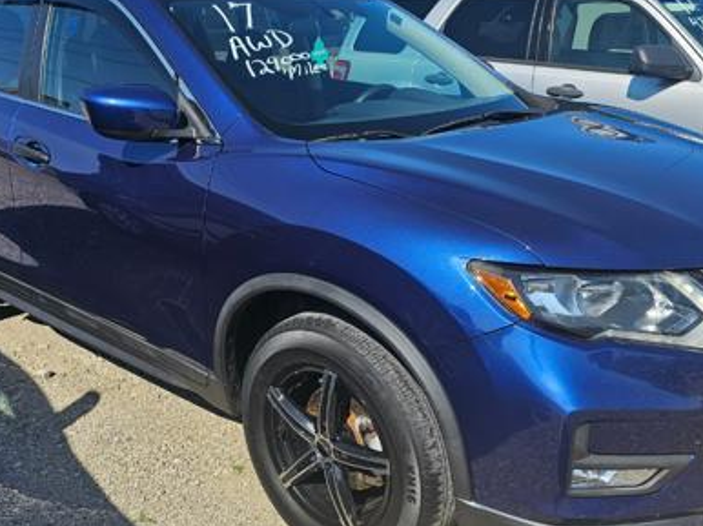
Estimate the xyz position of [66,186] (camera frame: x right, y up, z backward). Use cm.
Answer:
(-107, 29, -325)

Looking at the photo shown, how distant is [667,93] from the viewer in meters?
5.39

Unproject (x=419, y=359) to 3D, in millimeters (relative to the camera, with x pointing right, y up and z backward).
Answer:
(181, -256, -2267)

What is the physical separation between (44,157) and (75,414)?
1.13m

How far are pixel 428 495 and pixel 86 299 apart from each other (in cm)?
168

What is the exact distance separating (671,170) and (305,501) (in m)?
1.60

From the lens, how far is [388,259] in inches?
90.5

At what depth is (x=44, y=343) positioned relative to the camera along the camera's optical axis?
4450 mm

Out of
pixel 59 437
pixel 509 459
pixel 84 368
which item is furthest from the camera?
pixel 84 368

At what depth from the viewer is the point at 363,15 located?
372 centimetres

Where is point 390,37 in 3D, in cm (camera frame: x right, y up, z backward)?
(17, 97, -369)

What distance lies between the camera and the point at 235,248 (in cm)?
268

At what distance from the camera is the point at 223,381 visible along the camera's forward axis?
2.90m

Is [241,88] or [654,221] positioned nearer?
[654,221]

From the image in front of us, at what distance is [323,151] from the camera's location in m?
2.64

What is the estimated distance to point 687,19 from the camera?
219 inches

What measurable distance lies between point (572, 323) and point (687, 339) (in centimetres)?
31

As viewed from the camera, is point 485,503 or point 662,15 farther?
point 662,15

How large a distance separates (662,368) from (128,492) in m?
1.99

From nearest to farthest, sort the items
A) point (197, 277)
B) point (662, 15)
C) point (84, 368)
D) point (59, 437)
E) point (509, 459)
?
point (509, 459) < point (197, 277) < point (59, 437) < point (84, 368) < point (662, 15)

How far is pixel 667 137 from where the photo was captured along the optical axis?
3.23 m

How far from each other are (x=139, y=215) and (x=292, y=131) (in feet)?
2.06

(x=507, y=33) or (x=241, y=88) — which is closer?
(x=241, y=88)
